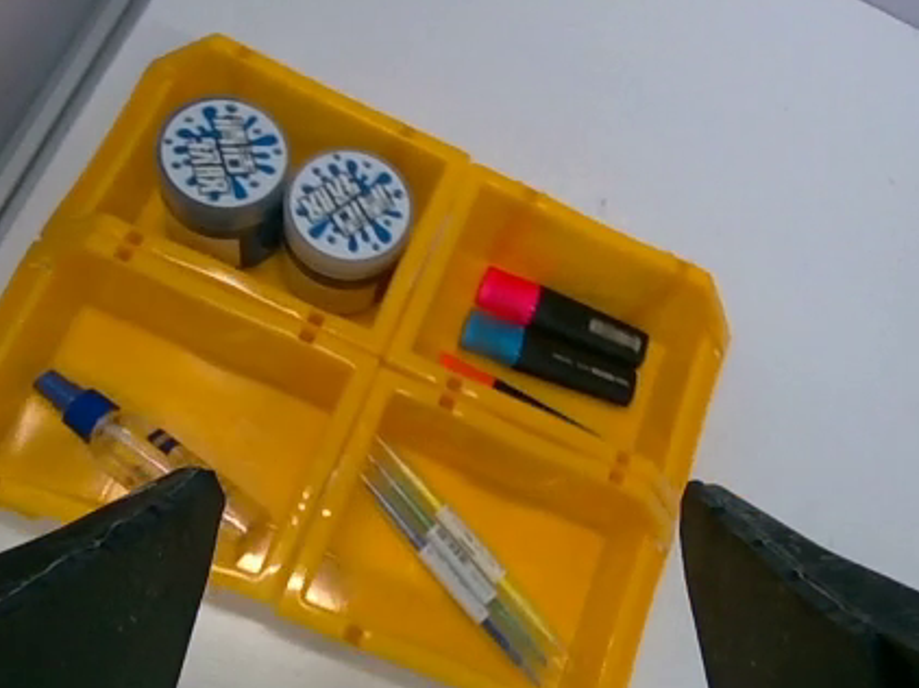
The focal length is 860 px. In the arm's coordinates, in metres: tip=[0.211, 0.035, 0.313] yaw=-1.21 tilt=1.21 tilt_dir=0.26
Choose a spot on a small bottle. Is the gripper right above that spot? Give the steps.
Small bottle: at (133, 449)
Spot straight below the gripper: (329, 601)
Error right in the image ≈ -0.092 m
Error up in the image ≈ 0.070 m
Image right, in the arm's axes = (cos(yaw), sin(yaw)) = (cos(-1.21), sin(-1.21)) = (0.353, -0.936)
Image up, in the arm's axes = (-sin(yaw), cos(yaw)) = (0.936, 0.353)
Move = error right × image right + error up × image up = -0.092 × (0.353, -0.936) + 0.070 × (0.936, 0.353) = (0.033, 0.111) m
Goal = tip + move = (0.211, 0.035) + (0.033, 0.111) = (0.244, 0.146) m
Distance to move = √(0.033² + 0.111²) = 0.116 m
Lined up (within 0.02 m)? 0.116 ≥ 0.02, so no
